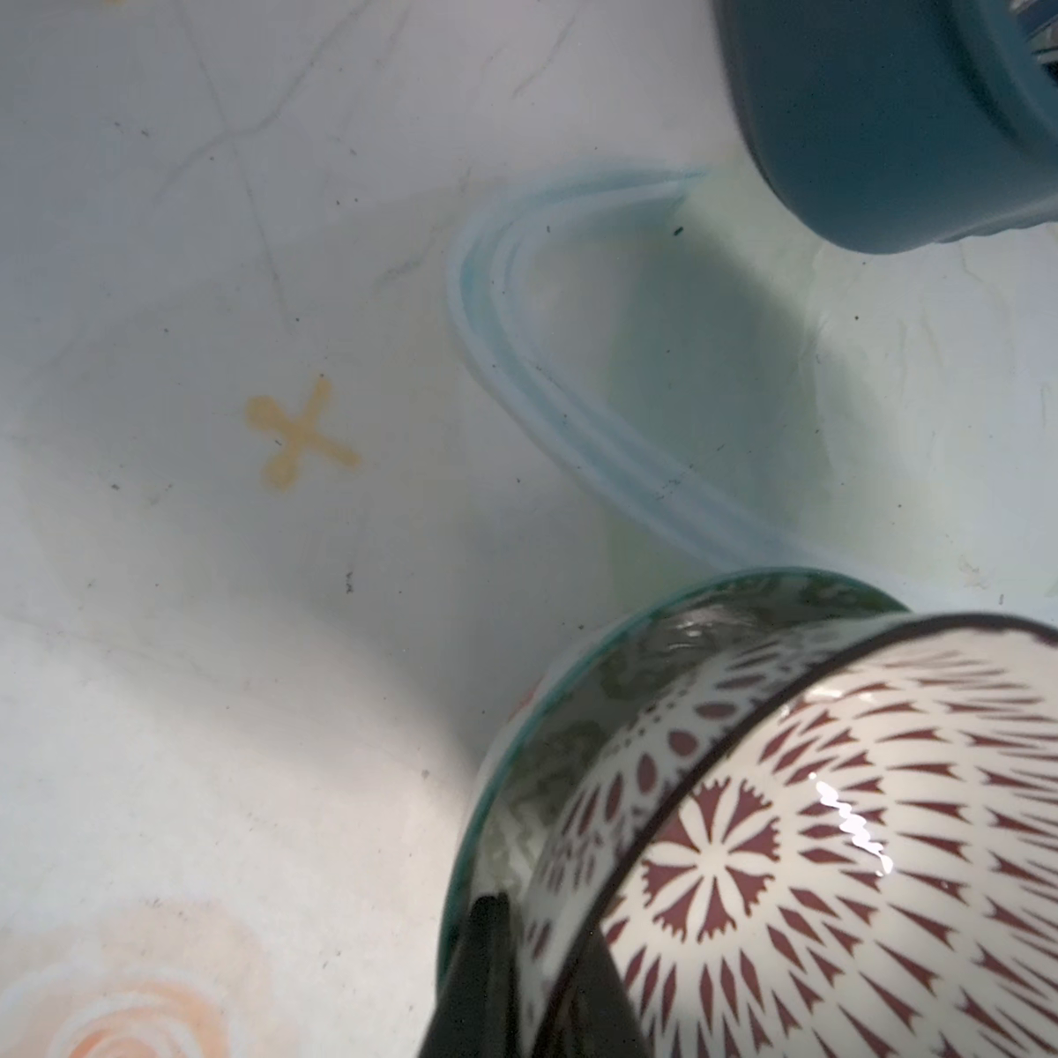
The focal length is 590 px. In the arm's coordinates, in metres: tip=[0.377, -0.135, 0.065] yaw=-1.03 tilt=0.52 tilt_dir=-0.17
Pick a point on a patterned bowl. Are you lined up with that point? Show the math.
Patterned bowl: pixel (864, 853)
Spot straight below the gripper: (453, 762)
Error right in the picture ≈ 0.075 m
Error up in the picture ≈ -0.009 m
Picture right, in the arm's axes = (cos(yaw), sin(yaw)) = (cos(-1.03), sin(-1.03)) = (0.515, -0.857)
Picture up, in the arm's axes = (-sin(yaw), cos(yaw)) = (0.857, 0.515)
Move = error right * picture right + error up * picture up = 0.075 * (0.515, -0.857) + (-0.009) * (0.857, 0.515) = (0.031, -0.069) m
Goal = tip + move = (0.377, -0.135) + (0.031, -0.069) = (0.408, -0.204) m
Length of the move = sqrt(0.031^2 + (-0.069)^2) = 0.076 m
Lined up (within 0.02 m)? 0.076 >= 0.02, so no
